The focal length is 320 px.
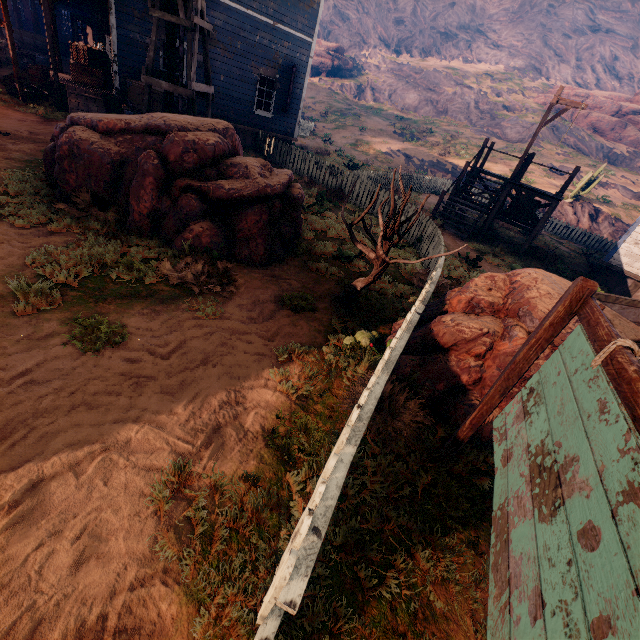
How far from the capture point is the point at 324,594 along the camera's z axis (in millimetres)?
2371

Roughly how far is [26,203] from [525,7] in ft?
267

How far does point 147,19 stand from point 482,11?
71062mm

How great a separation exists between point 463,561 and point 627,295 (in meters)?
14.1

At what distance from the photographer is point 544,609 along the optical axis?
4.50 feet

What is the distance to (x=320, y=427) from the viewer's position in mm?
3564

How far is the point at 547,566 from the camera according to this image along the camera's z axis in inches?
58.1

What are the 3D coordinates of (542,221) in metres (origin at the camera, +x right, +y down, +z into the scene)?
(8.22, -3.64, 11.83)

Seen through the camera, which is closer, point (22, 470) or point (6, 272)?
point (22, 470)

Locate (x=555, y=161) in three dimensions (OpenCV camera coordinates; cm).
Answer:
(2255, -1518, 3064)

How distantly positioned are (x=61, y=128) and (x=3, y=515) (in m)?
6.70

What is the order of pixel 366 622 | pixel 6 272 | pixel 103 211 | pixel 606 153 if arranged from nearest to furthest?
pixel 366 622 → pixel 6 272 → pixel 103 211 → pixel 606 153

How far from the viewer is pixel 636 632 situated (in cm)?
100

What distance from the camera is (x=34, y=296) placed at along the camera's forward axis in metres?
3.88

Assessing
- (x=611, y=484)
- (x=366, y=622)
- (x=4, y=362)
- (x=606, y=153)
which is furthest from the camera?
(x=606, y=153)

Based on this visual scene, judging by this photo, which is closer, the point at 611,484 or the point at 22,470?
the point at 611,484

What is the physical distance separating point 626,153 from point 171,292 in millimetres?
51187

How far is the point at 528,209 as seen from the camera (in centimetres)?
1298

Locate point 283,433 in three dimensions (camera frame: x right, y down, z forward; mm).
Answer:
(-391, 1216, 3428)

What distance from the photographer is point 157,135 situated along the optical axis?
589 centimetres

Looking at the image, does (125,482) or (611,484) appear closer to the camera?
(611,484)

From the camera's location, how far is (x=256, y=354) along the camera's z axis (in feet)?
14.2

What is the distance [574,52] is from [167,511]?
260 feet
